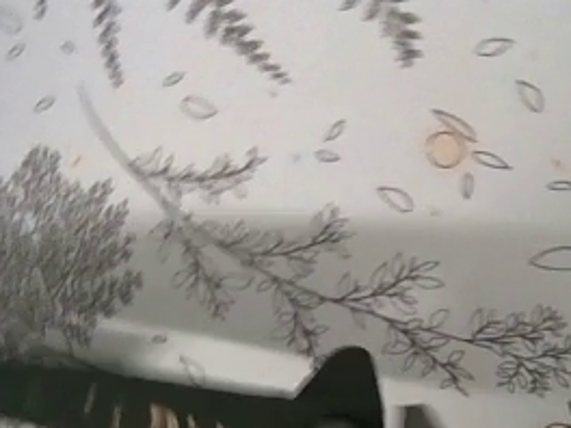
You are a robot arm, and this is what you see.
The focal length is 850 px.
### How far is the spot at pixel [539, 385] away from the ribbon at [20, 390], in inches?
5.0 in

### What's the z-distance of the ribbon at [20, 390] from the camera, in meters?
0.215 m

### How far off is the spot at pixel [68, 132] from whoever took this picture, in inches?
8.4 in

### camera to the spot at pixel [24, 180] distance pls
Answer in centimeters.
22.0 cm

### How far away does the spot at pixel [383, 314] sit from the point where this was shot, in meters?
0.175 m

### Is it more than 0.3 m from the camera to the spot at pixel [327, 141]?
No

